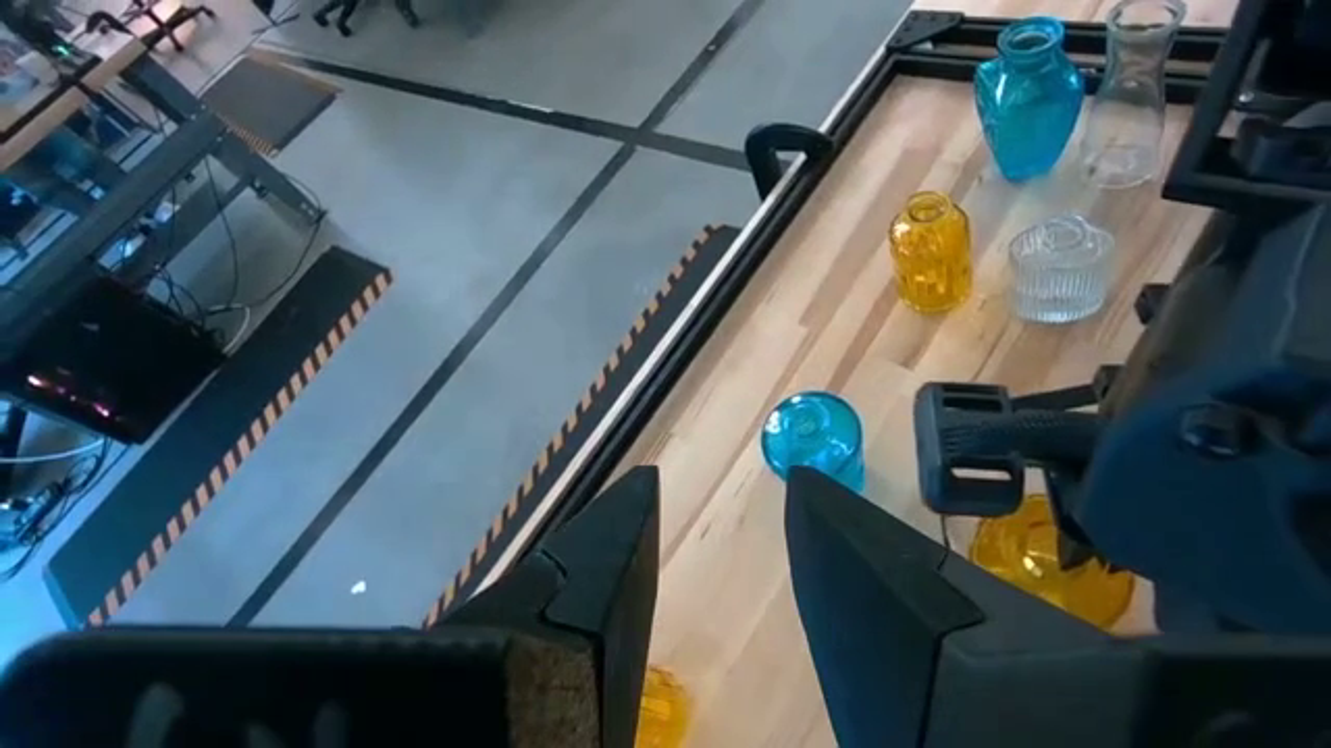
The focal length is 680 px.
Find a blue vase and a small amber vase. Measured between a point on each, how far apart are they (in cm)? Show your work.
Blue vase: at (1028, 82), depth ≈ 53.3 cm
Small amber vase: at (930, 227), depth ≈ 50.8 cm
Offset across the image ≈ 15.2 cm
Depth offset = 53.3 - 50.8 = 2.5 cm
Distance = √(offset across the image² + depth offset²) = √(15.2² + 2.5²) = 15.4 cm
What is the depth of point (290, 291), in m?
2.63
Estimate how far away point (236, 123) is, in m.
3.69
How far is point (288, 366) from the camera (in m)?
2.38
